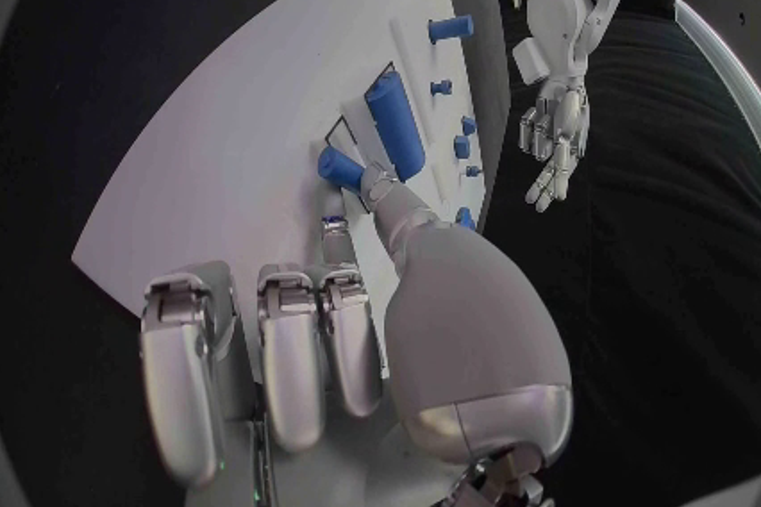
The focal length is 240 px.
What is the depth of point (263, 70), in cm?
10.3
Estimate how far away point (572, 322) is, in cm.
62.5
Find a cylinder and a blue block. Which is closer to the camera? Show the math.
Cylinder: pixel (388, 102), depth ≈ 14.2 cm
Blue block: pixel (454, 27), depth ≈ 19.2 cm
Compare the depths: 14.2 < 19.2
Closer to the camera: cylinder
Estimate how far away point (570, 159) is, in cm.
28.7
